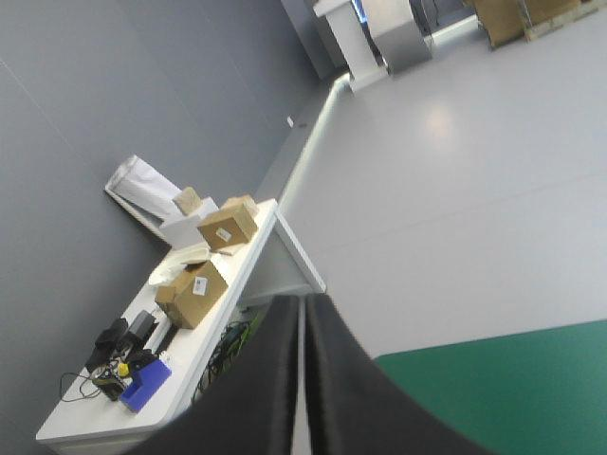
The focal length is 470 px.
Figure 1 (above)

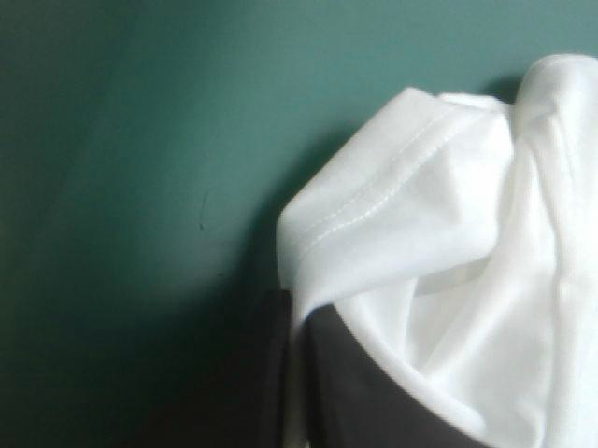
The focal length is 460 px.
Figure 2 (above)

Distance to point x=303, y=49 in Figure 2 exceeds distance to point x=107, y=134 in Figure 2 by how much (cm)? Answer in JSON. {"result_cm": 2.6}
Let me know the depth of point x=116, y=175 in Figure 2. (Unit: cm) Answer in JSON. {"result_cm": 14.0}
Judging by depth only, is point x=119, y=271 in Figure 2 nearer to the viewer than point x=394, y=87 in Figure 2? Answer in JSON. {"result": true}
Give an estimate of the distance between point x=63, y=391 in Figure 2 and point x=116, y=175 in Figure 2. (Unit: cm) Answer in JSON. {"result_cm": 6.2}
